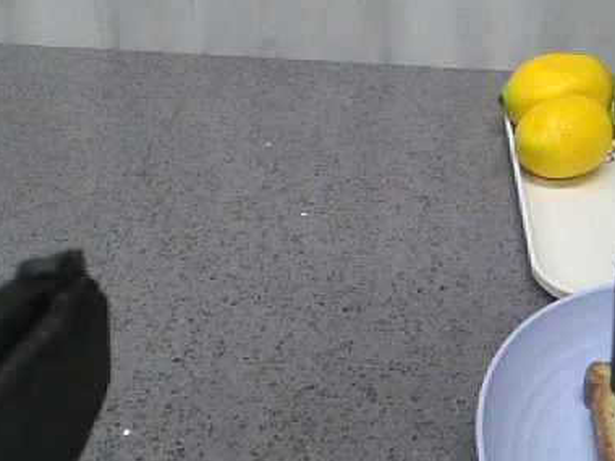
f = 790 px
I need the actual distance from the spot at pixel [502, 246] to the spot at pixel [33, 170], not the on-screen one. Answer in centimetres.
About 32.5 cm, straight-line.
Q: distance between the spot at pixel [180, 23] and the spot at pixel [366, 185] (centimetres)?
It's about 30.6 cm.
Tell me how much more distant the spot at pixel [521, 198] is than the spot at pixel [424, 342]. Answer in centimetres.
It's 8.8 cm farther away.
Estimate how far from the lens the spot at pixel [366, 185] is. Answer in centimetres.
I'd estimate 54.5 cm.
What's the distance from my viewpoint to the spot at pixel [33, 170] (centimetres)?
57.0 cm, roughly.
